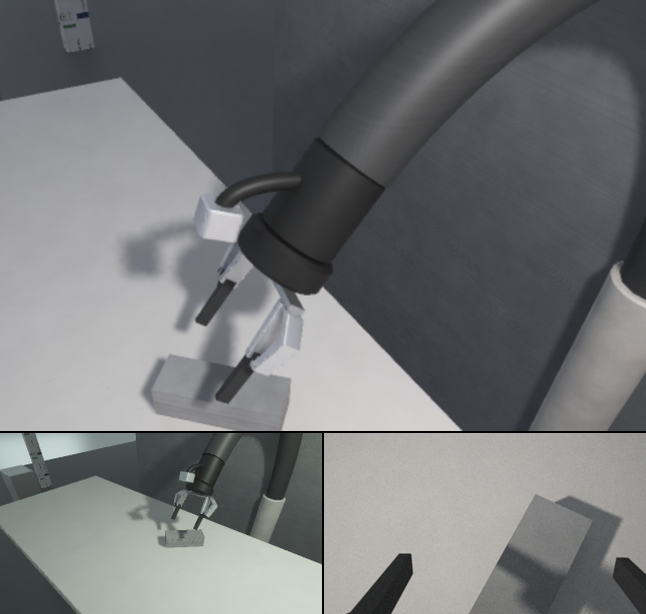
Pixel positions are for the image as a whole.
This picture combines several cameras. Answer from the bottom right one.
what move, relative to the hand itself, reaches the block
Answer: right 1.1 cm, then down 2.4 cm, then forward 2.8 cm
